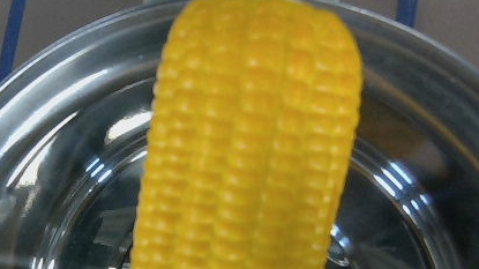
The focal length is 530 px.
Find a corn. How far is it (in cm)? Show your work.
Location: (257, 88)
Edges: (136, 222), (326, 249)
Span in the image = sqrt((326 - 136)^2 + (249 - 222)^2) = 192 px
Actual span ≈ 4.6 cm
Distance = focal length * actual span / span in the image = 530 * 4.6 / 192 = 12.7 cm
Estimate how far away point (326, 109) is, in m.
0.120
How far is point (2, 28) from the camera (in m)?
0.346
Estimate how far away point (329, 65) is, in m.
0.119
